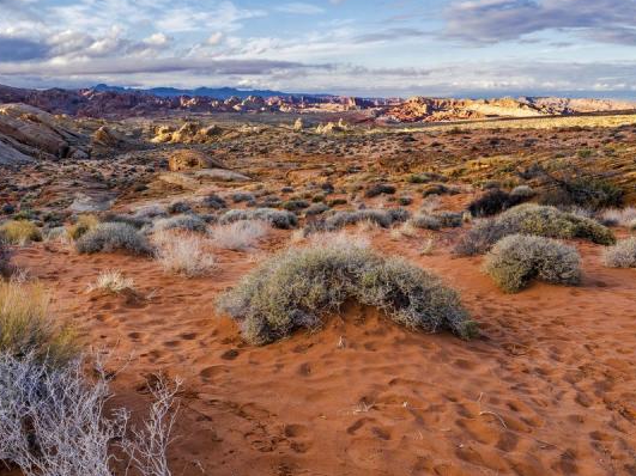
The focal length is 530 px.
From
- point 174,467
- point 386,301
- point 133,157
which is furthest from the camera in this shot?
point 133,157

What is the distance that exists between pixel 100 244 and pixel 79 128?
59869 millimetres

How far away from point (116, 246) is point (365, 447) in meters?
8.36

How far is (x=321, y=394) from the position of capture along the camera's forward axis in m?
4.91

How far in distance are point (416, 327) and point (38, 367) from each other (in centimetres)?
412

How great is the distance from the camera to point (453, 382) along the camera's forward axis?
5301 millimetres

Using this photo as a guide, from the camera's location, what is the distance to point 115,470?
3.33 metres

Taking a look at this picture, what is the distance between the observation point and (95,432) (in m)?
2.78

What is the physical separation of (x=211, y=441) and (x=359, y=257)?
3.46 metres

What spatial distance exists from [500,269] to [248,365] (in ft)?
16.6

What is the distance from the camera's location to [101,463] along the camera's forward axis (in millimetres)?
2651

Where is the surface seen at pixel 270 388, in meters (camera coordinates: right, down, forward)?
(-0.46, 1.40, 4.97)

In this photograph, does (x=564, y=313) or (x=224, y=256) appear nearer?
(x=564, y=313)

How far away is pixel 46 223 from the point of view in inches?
678

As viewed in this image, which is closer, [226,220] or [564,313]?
[564,313]

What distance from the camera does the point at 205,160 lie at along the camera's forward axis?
110 ft

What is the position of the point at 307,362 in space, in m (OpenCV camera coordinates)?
(-0.13, 1.28, 5.53)

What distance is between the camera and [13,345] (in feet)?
13.0

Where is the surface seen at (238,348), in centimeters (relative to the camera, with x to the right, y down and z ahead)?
(-90, 124, 591)

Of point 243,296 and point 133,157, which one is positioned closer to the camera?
point 243,296

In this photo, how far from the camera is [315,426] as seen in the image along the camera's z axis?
4.33 meters

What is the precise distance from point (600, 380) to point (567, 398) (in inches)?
26.4

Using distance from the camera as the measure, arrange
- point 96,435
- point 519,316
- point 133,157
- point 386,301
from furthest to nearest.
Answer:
point 133,157
point 519,316
point 386,301
point 96,435
